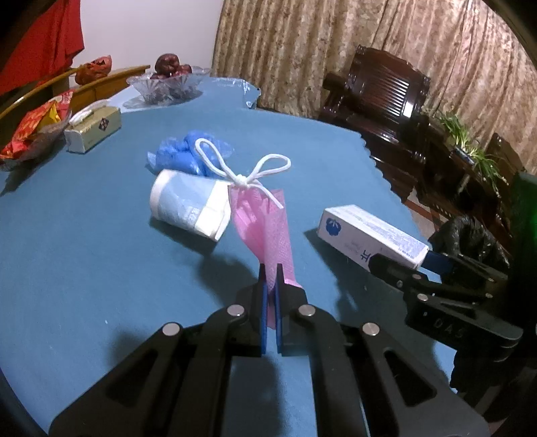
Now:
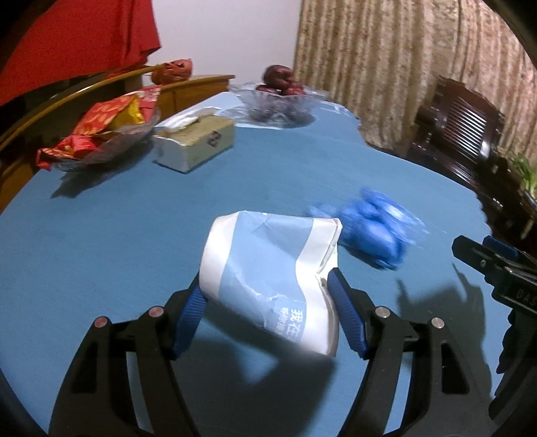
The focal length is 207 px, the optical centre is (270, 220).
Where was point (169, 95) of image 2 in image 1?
[90, 93]
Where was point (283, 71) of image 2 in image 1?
[169, 58]
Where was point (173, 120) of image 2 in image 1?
[76, 115]
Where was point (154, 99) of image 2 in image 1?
[69, 101]
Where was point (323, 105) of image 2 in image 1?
[220, 81]
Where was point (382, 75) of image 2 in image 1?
[301, 49]
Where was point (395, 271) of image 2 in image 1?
hidden
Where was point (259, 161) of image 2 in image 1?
[134, 134]
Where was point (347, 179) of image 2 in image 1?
hidden
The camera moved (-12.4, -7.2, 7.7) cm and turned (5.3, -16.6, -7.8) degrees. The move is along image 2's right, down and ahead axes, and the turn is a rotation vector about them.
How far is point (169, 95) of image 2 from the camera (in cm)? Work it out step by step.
Same point in image 1: (90, 93)
Lens distortion: too large to triangulate
Depth by eye ~ 86.1 cm
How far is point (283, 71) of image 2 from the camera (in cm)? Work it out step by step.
Same point in image 1: (169, 58)
Lens distortion: too large to triangulate
Depth by eye ~ 41.3 cm
